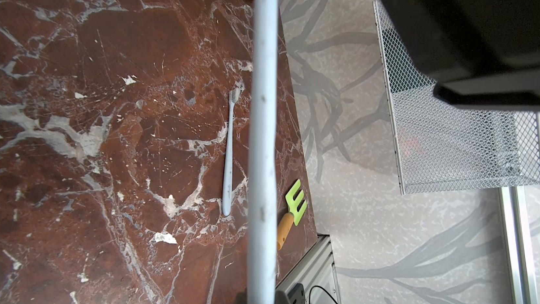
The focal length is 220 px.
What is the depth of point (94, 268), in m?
0.184
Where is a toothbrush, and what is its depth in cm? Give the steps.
Pixel: (234, 94)
Opposite edges: (224, 215), (235, 89)
Apparent size = sqrt((235 - 224)^2 + (215 - 89)^2) = 126 px
Actual size: about 18.3 cm
Distance = focal length * actual size / apparent size = 220 * 18.3 / 126 = 32.0 cm
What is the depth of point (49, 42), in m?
0.176
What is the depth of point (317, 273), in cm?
54.1
